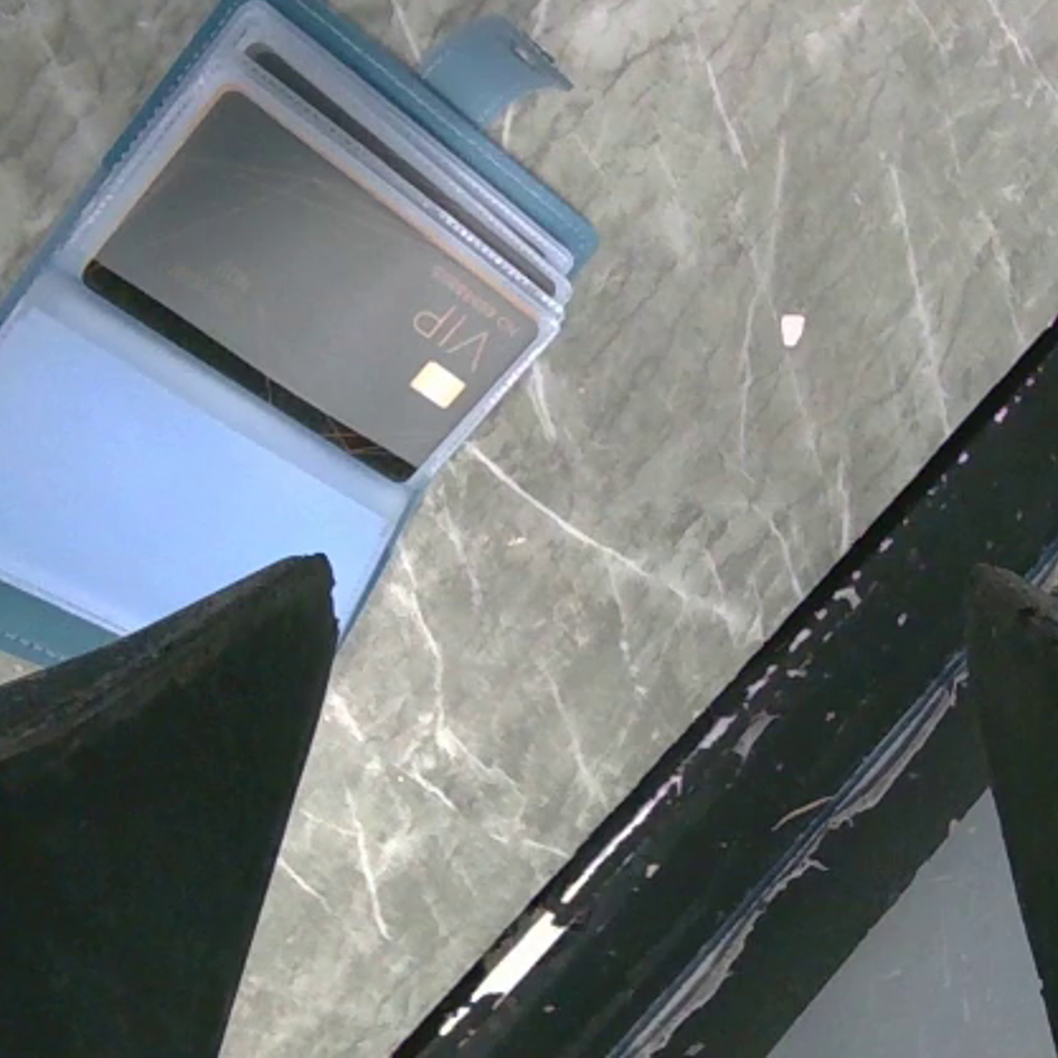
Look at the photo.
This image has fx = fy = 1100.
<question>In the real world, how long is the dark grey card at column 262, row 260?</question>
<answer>84 millimetres</answer>
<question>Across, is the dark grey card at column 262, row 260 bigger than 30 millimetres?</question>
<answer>yes</answer>
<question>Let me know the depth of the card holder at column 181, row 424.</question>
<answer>244 millimetres</answer>
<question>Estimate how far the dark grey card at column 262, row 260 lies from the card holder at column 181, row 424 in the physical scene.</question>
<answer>42 millimetres</answer>
